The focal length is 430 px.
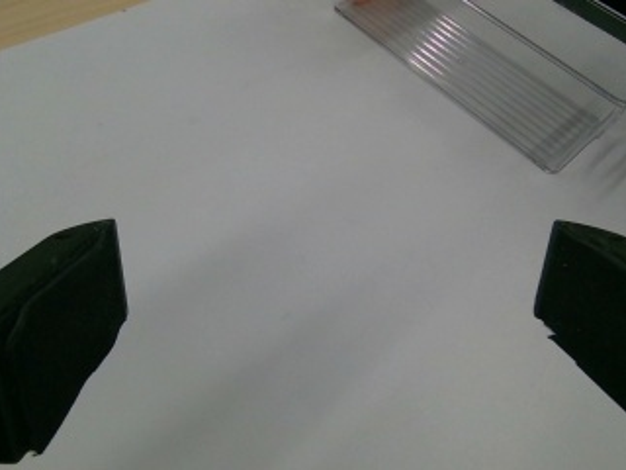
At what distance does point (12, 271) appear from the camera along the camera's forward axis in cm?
6.6

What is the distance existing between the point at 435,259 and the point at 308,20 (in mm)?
255

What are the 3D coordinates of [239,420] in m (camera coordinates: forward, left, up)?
(0.213, 0.037, -0.093)

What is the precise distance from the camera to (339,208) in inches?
11.37

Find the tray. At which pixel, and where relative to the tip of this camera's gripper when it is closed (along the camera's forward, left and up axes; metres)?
(513,75), offset (0.280, -0.176, 0.148)

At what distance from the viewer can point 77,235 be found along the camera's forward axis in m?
0.078

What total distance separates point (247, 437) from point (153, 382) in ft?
0.182

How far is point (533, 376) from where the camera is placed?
0.248 metres

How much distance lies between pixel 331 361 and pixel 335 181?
0.414 ft

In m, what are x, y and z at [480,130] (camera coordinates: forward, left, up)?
(0.349, -0.136, 0.085)

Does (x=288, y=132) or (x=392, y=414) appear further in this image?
(x=288, y=132)

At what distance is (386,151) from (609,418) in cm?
21.6

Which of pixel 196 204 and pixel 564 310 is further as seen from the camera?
pixel 196 204

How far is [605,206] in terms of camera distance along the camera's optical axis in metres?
0.326

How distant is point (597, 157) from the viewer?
0.353 meters

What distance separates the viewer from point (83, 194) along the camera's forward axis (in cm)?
26.6

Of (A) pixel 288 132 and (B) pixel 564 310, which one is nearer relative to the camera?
(B) pixel 564 310

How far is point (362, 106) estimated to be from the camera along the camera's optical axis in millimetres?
343
